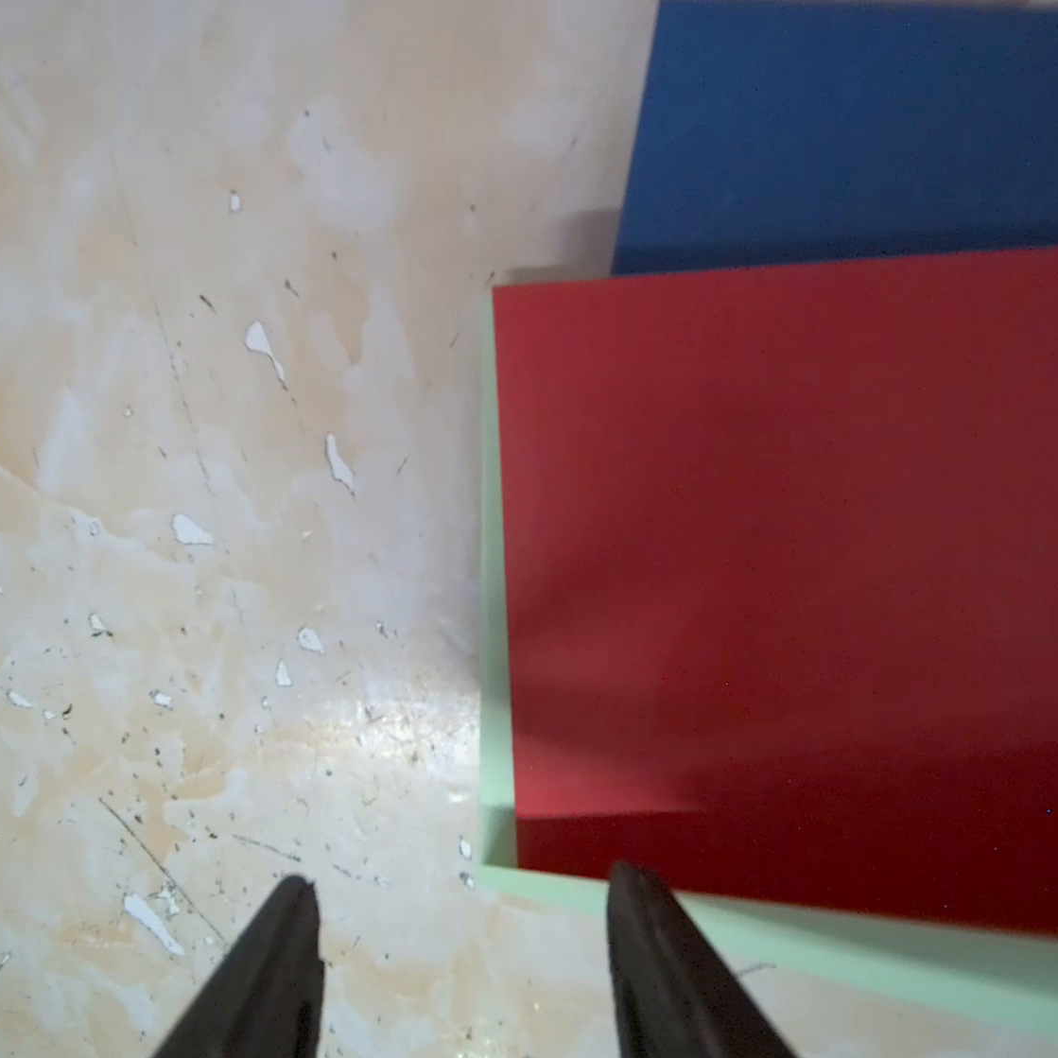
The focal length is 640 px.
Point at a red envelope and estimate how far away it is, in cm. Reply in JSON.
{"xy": [956, 551], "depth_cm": 8.5}
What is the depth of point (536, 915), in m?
0.13
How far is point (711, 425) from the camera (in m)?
0.09
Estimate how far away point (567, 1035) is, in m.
0.14
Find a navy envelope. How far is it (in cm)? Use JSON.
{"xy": [1005, 127], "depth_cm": 7.9}
